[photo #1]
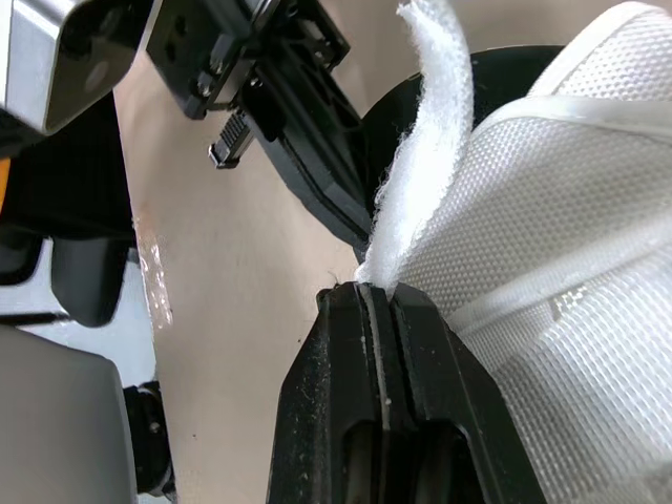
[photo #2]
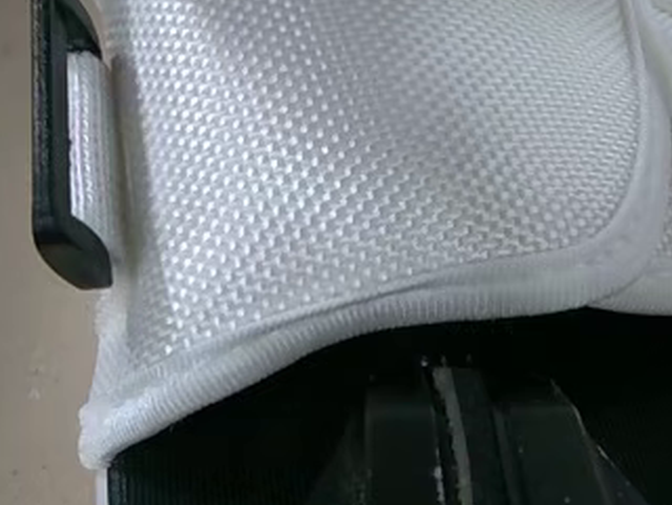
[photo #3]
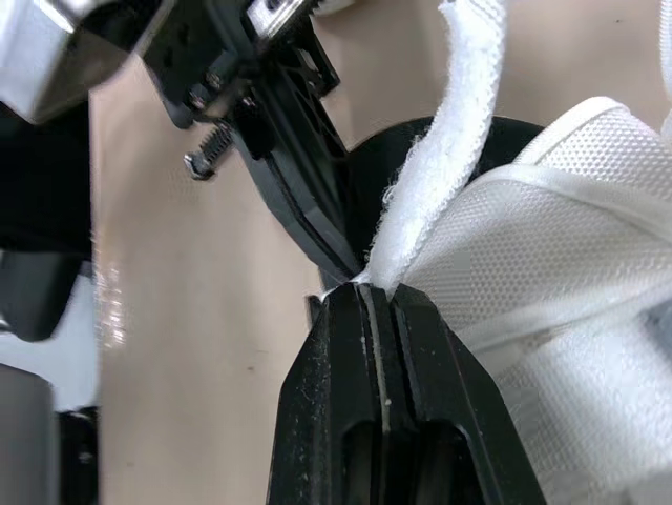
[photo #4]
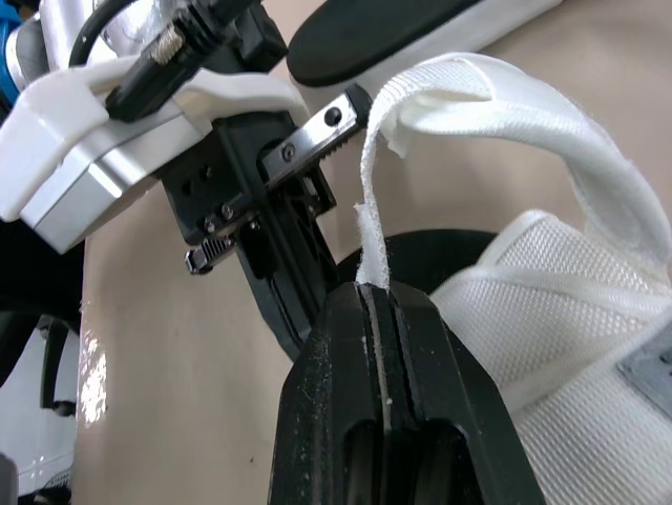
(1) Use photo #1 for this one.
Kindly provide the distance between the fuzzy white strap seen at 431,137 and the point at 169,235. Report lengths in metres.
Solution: Approximately 0.265m.
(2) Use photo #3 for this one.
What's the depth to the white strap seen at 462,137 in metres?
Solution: 0.077m from the camera.
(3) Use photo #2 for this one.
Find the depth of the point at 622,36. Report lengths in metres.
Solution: That's 0.109m.
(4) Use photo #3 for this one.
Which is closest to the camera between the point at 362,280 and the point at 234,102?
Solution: Looks like the point at 362,280.
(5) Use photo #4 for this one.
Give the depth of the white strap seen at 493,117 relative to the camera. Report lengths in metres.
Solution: It's about 0.084m away.
